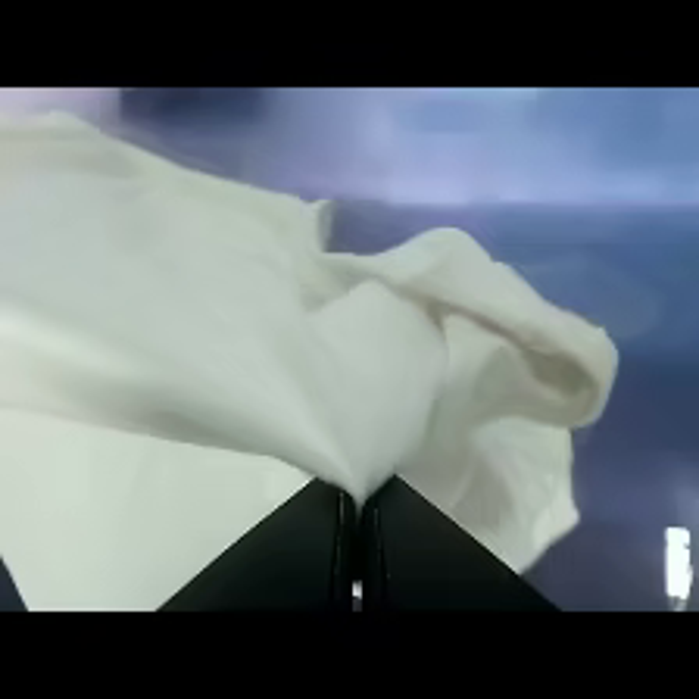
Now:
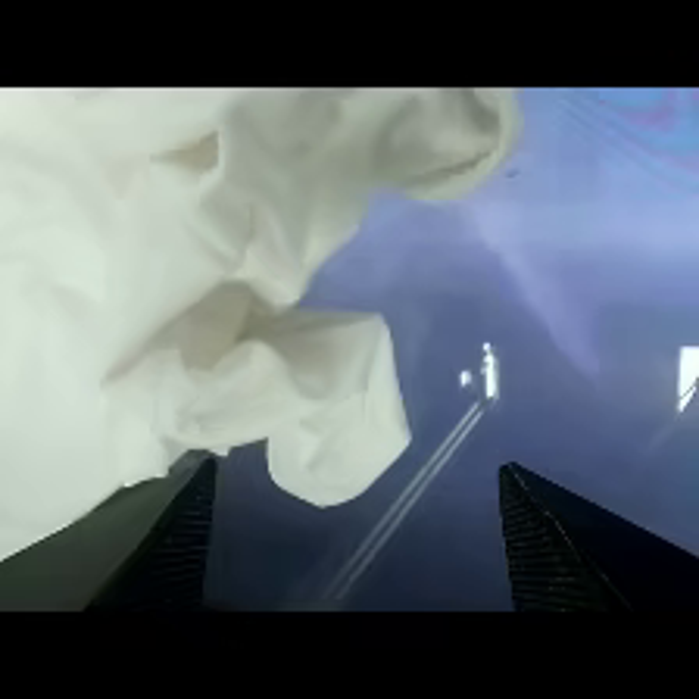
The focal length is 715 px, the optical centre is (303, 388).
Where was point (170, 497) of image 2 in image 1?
on the gripper
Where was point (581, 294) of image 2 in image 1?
out of view
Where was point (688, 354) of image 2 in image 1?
out of view
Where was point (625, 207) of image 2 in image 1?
out of view
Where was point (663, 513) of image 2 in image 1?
out of view
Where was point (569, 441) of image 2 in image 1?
out of view
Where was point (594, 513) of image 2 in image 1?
on the gripper
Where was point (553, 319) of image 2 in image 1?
out of view
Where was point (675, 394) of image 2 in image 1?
out of view
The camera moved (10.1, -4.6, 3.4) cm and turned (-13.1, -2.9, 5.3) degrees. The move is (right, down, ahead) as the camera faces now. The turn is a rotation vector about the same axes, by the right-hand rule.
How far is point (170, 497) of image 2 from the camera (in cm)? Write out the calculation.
Match in image 1: it moves with the camera, so can't triangulate
Estimated depth ≈ 14.9 cm
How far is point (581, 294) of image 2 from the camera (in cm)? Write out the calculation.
Match in image 1: out of view, so can't triangulate
Estimated depth ≈ 23.8 cm
